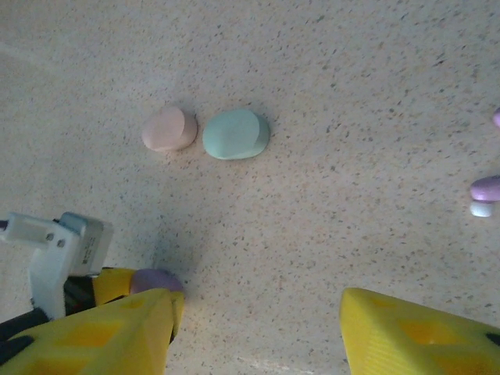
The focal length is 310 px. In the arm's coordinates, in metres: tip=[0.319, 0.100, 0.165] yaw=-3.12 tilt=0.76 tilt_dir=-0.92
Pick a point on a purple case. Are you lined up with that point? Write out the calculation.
Purple case: at (485, 189)
Going straight down, the gripper lands at: (357, 261)
Gap right in the picture: about 0.079 m
Gap up in the picture: about 0.045 m
Picture right, in the arm's axes = (cos(yaw), sin(yaw)) = (cos(-3.12), sin(-3.12)) = (-1.000, -0.022)
Picture up, in the arm's axes = (-sin(yaw), cos(yaw)) = (0.022, -1.000)
Move = gap right * picture right + gap up * picture up = 0.079 * (-1.000, -0.022) + 0.045 * (0.022, -1.000) = (-0.078, -0.047) m
New position = tip + move = (0.319, 0.100) + (-0.078, -0.047) = (0.241, 0.053) m
Distance to move = sqrt((-0.078)^2 + (-0.047)^2) = 0.091 m
Lined up (within 0.02 m)? 0.091 >= 0.02, so no
